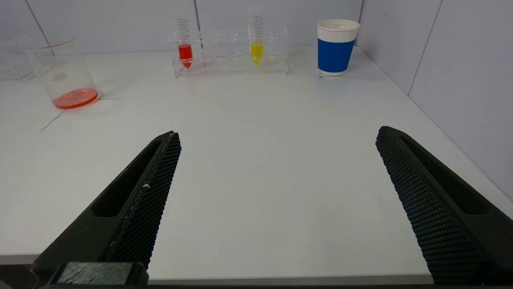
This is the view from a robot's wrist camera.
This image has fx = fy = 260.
Would the gripper, opening to 110 millimetres, be too small for the blue paper cup?
No
Pick the test tube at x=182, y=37 as your reference: is the blue paper cup to the left or to the right in the frame?
Right
